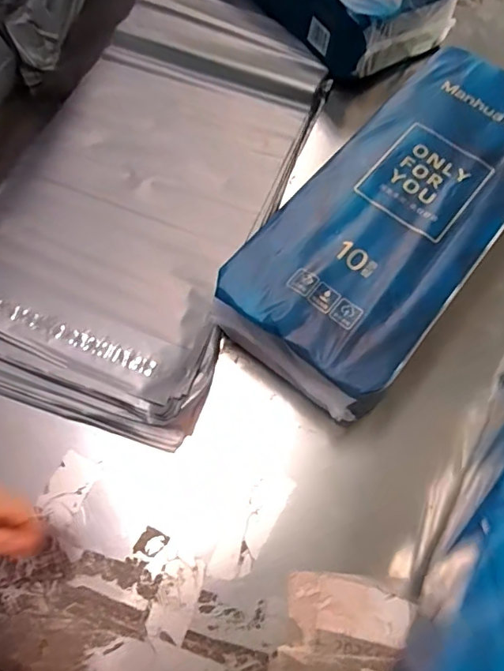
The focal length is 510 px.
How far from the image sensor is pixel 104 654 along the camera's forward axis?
1.680ft

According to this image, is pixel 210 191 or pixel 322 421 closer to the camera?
pixel 322 421

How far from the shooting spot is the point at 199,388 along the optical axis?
0.61 m

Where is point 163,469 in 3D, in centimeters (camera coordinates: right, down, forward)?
(-10.3, 15.7, 59.9)

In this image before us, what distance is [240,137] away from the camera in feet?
2.53

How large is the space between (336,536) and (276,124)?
59.2cm

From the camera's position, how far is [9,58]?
74.7cm

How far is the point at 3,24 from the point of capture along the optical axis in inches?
28.17

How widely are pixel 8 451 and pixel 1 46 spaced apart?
56.3cm

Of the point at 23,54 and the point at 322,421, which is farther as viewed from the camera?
the point at 23,54

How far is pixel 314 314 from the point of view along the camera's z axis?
1.833ft

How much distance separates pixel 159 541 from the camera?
559 millimetres

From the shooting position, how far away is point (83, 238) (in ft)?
2.31

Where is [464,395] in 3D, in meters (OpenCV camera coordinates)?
(0.277, 0.079, 0.660)

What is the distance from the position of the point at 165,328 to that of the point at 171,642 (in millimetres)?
348

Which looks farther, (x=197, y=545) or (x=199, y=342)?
(x=199, y=342)

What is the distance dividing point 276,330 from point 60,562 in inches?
13.30

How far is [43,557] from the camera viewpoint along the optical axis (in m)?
0.55

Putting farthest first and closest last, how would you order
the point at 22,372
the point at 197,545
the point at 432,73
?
the point at 432,73, the point at 22,372, the point at 197,545

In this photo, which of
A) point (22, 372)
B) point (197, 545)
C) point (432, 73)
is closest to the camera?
point (197, 545)

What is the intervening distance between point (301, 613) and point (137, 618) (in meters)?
0.17

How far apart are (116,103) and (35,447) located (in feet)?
1.70

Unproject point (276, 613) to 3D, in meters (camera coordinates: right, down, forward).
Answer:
(0.026, 0.290, 0.530)
